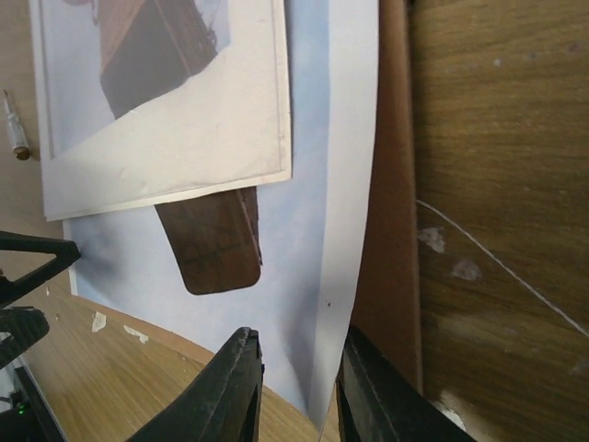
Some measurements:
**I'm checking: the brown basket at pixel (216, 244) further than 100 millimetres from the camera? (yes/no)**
Yes

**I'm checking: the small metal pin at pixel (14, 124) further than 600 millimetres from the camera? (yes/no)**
No

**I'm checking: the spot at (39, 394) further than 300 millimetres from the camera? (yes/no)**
Yes

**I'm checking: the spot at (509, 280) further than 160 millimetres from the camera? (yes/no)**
No

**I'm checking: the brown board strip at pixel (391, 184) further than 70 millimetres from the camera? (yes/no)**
Yes

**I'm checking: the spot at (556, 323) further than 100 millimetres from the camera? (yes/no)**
No

